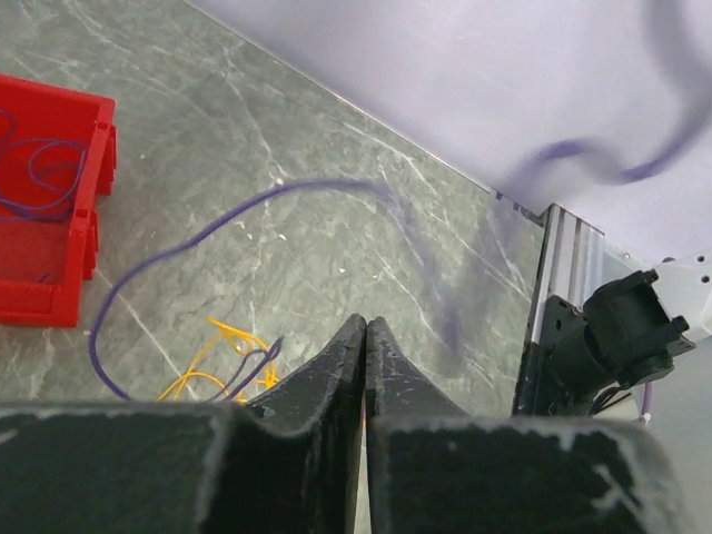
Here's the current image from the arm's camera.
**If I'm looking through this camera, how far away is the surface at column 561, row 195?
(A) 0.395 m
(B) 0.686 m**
(B) 0.686 m

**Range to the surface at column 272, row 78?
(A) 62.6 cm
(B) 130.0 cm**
(A) 62.6 cm

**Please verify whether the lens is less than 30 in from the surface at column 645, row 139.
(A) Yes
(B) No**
(A) Yes

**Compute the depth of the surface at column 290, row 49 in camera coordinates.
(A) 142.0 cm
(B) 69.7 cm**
(B) 69.7 cm

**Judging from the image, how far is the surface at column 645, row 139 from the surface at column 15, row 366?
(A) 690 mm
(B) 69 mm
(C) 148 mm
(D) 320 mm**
(A) 690 mm

